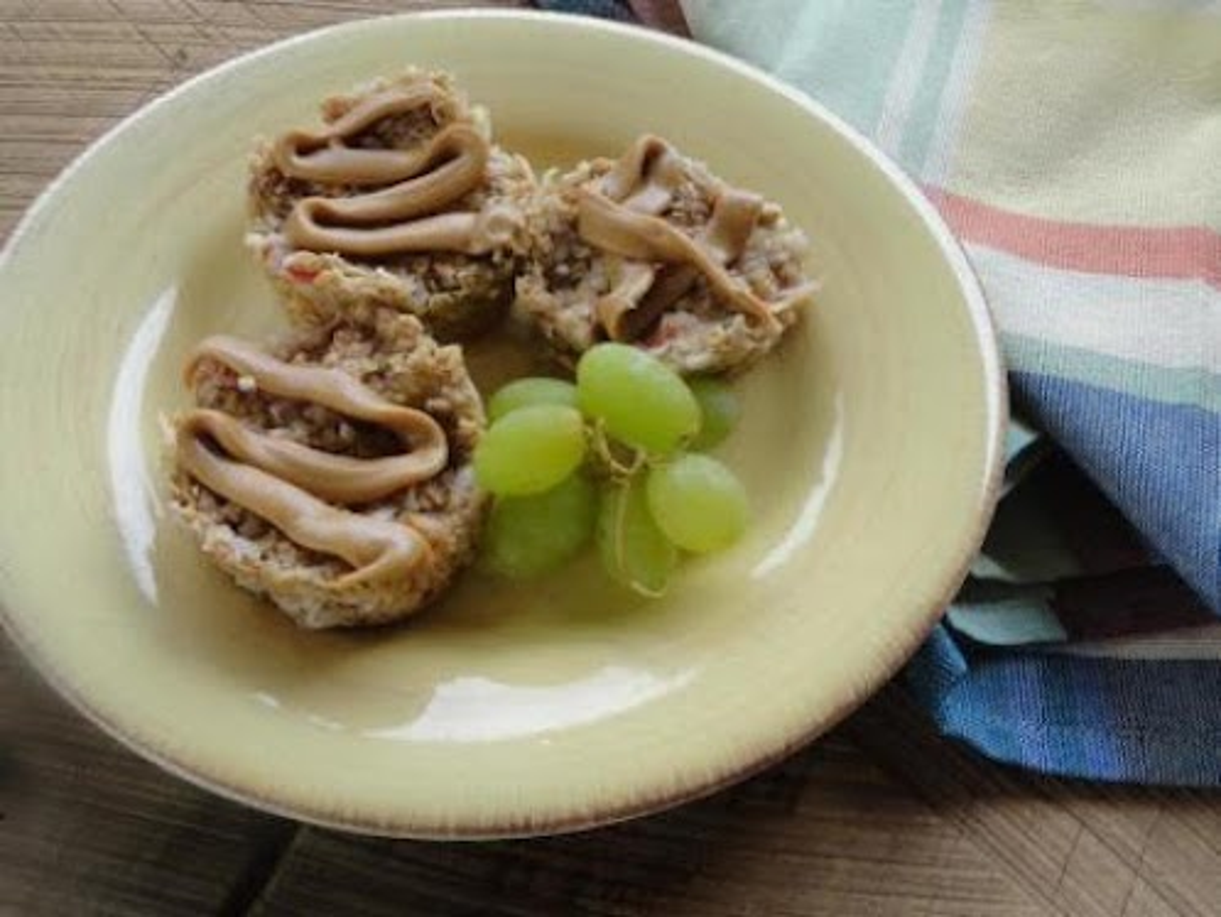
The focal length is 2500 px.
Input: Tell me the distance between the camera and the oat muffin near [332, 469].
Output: About 51.1 centimetres.
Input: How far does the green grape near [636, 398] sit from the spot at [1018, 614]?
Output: About 10.3 centimetres.
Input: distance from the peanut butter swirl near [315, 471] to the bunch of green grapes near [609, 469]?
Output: Somewhere around 6.1 centimetres.
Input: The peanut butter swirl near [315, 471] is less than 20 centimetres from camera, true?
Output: No
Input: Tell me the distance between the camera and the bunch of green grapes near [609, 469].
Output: About 52.3 centimetres from the camera.
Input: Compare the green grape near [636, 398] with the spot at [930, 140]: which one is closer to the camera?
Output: The green grape near [636, 398] is in front.
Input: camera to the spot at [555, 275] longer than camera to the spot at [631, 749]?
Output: Yes
